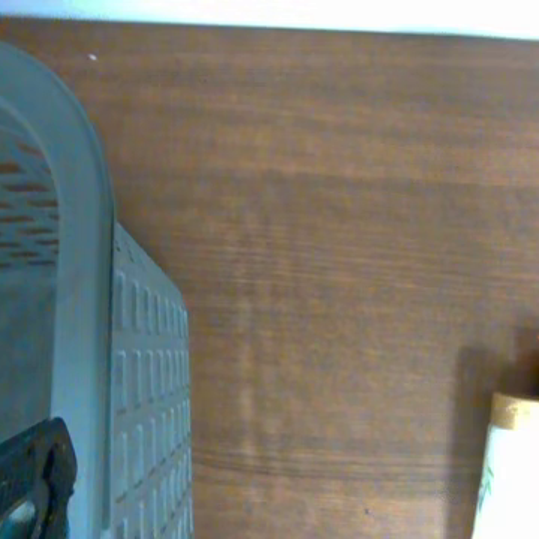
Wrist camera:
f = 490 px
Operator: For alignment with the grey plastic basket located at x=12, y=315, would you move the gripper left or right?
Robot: left
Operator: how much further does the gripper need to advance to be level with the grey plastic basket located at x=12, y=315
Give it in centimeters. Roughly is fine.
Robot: 30
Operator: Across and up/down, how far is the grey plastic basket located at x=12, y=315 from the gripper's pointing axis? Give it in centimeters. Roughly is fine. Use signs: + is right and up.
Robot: (-27, -15)
